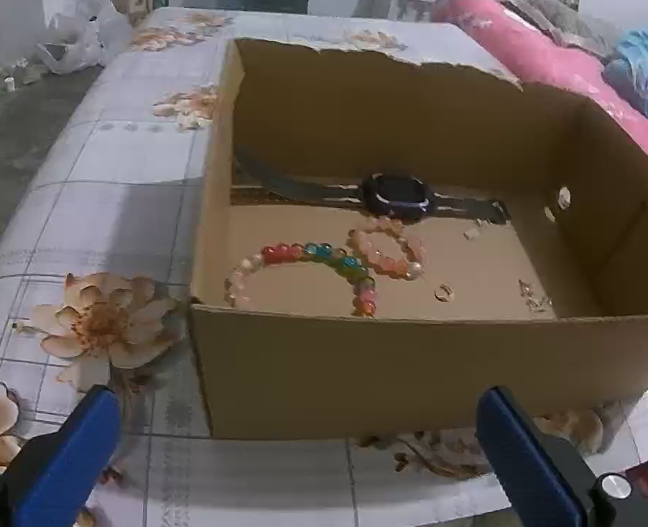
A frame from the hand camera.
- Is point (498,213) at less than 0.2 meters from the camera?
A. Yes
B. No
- B
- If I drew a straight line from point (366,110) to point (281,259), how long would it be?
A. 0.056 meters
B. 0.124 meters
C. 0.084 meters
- B
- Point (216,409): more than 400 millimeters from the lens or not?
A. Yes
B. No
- B
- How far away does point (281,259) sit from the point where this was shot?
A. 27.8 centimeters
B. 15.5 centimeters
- A
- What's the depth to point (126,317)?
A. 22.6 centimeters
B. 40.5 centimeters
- A
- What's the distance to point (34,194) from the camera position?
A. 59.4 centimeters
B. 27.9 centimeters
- B
